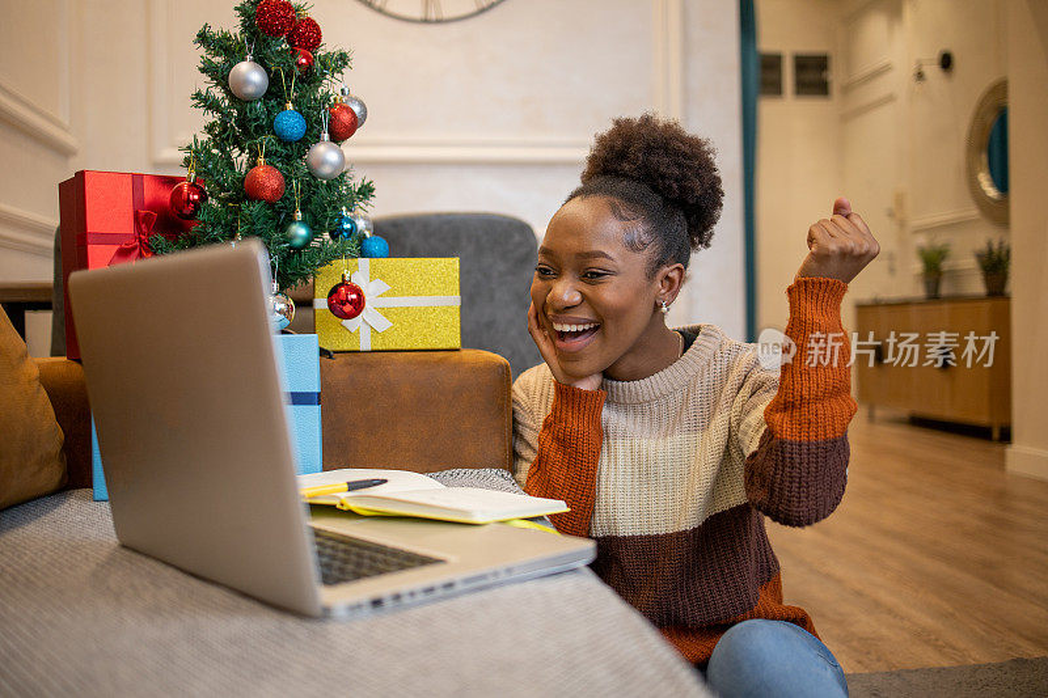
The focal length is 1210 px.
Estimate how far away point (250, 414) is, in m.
0.876
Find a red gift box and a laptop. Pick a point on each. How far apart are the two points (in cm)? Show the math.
Red gift box: at (112, 224), depth ≈ 144.5 cm
Laptop: at (243, 452), depth ≈ 89.0 cm
Gap in the image plane ≈ 36.2 cm
Depth gap = 144.5 − 89.0 = 55.5 cm
Distance = √(gap in the image plane² + depth gap²) = √(36.2² + 55.5²) = 66.3 cm
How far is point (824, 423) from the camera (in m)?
1.316
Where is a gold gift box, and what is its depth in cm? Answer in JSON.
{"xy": [392, 305], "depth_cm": 154.7}
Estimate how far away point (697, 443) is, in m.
1.494
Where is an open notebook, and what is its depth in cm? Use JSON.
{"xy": [426, 499], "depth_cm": 107.4}
